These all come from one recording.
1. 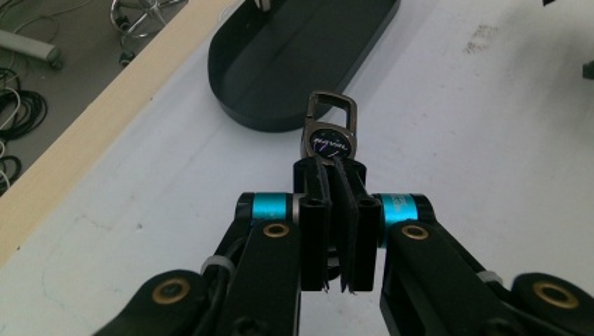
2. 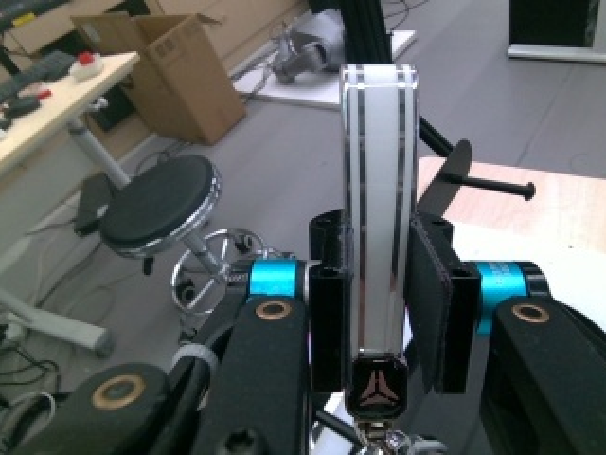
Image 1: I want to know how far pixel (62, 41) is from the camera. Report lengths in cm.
131.6 cm
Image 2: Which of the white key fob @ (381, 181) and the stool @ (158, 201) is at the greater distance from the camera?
The stool
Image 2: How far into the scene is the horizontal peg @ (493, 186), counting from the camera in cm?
19.7 cm
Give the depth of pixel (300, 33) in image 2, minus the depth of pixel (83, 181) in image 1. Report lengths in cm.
184.9 cm
